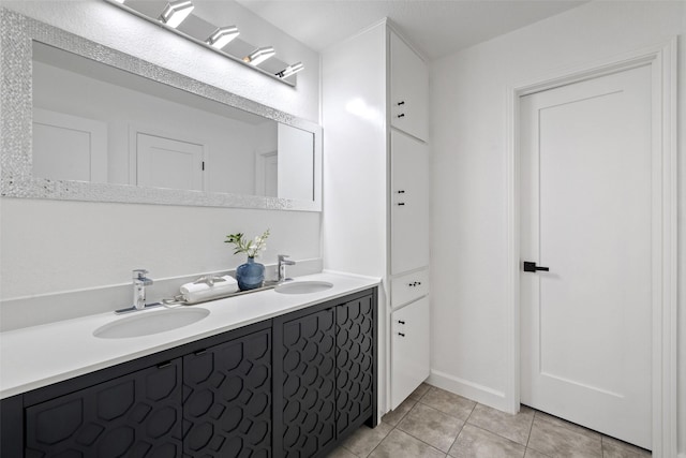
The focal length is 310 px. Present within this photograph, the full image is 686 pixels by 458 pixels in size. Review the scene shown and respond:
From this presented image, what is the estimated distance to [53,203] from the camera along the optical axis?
1177 millimetres

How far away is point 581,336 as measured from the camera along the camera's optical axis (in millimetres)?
1884

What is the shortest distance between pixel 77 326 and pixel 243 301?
1.94ft

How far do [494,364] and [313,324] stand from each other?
140 cm

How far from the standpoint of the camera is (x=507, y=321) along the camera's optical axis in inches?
80.1

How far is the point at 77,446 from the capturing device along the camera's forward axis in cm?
81

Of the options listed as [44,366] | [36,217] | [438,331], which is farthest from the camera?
[438,331]

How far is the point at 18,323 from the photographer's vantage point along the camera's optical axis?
3.57ft

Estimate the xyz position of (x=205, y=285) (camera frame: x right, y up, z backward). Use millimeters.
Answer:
(-637, -263, -1444)

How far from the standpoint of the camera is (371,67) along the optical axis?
6.35 ft

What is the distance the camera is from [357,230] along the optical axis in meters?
2.01

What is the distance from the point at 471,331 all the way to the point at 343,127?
1675mm

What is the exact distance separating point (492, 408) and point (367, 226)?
1.48m

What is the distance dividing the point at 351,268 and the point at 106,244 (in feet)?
4.26

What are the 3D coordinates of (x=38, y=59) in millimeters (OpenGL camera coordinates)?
(-1133, 629, -1159)

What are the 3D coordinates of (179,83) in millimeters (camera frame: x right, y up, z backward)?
(-798, 712, -1524)

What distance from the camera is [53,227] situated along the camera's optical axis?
1.18 meters

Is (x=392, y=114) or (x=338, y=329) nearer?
(x=338, y=329)

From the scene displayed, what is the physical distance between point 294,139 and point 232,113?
430 mm

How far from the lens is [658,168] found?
1578mm

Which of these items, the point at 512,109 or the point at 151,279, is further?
the point at 512,109

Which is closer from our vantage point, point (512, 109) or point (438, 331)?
point (512, 109)

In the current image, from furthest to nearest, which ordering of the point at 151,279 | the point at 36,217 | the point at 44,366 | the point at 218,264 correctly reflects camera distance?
1. the point at 218,264
2. the point at 151,279
3. the point at 36,217
4. the point at 44,366
